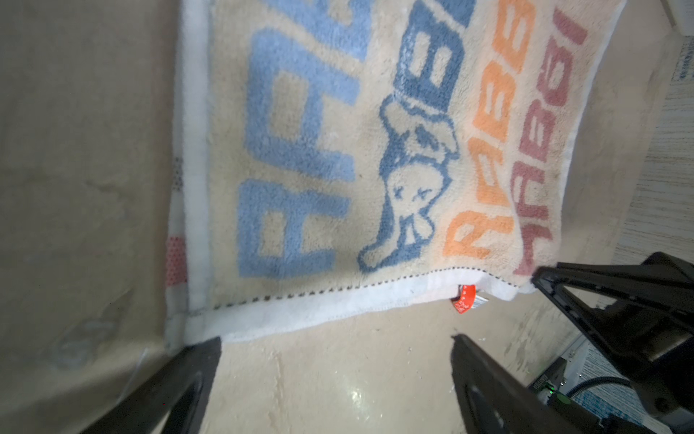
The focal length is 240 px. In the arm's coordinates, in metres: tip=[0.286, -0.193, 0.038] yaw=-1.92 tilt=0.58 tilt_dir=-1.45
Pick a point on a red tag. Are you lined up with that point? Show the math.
Red tag: pixel (467, 298)
Where the gripper would land: (311, 322)
Gap right in the picture ≈ 0.126 m
Gap up in the picture ≈ -0.028 m (measured in the arm's xy plane; from this camera angle, the point appears above the landing spot)
Picture right, in the arm's axes = (cos(yaw), sin(yaw)) = (cos(-1.92), sin(-1.92)) = (-0.342, -0.940)
Picture up, in the arm's axes = (-sin(yaw), cos(yaw)) = (0.940, -0.342)
Move = gap right × picture right + gap up × picture up = 0.126 × (-0.342, -0.940) + (-0.028) × (0.940, -0.342) = (-0.069, -0.109) m
New position = tip + move = (0.286, -0.193) + (-0.069, -0.109) = (0.217, -0.302) m
Length of the move = √((-0.069)² + (-0.109)²) = 0.129 m
Lined up (within 0.02 m)? 0.129 ≥ 0.02, so no
